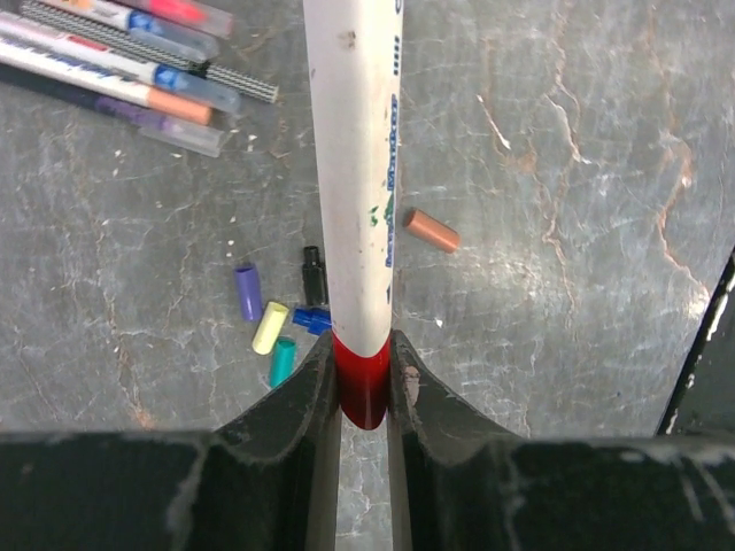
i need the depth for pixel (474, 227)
11.3 in
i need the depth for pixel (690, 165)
10.9 in
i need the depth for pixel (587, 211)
11.2 in
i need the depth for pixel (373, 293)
3.6 in
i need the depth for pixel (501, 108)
10.5 in
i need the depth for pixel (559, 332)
12.0 in
